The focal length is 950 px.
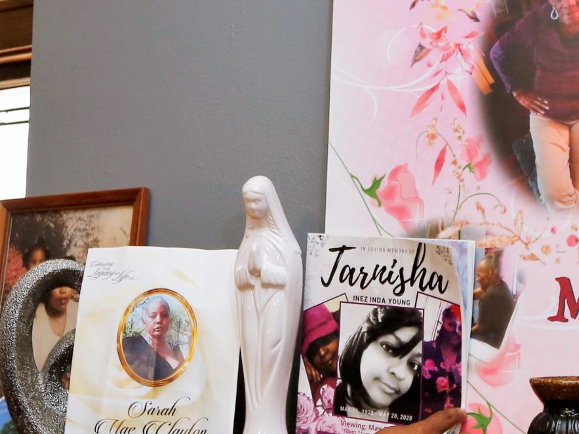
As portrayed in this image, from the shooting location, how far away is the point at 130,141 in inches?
61.8

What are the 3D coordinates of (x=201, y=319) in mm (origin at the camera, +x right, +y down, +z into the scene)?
(-122, 143, 1304)

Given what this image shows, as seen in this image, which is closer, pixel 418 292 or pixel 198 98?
pixel 418 292

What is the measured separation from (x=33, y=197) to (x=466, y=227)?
2.51ft

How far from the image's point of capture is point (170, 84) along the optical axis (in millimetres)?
1553

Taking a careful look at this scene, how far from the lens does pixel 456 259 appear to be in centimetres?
118

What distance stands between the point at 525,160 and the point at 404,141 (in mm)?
170

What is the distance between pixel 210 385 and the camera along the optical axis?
1.27 meters

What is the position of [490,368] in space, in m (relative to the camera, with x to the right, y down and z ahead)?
(0.25, 0.19, 1.19)

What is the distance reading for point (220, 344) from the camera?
128 centimetres

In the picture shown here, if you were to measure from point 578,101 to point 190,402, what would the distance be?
638 mm

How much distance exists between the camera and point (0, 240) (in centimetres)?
161

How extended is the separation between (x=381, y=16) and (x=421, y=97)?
137mm

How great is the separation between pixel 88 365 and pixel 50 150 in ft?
1.55

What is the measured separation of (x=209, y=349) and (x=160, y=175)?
1.19 ft

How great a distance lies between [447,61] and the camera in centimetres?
131

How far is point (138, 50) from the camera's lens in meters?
1.59

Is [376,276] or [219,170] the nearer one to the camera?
[376,276]

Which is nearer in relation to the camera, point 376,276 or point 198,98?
point 376,276

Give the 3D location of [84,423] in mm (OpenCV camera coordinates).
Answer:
(-285, 287, 1290)

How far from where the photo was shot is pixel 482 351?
1.20 metres
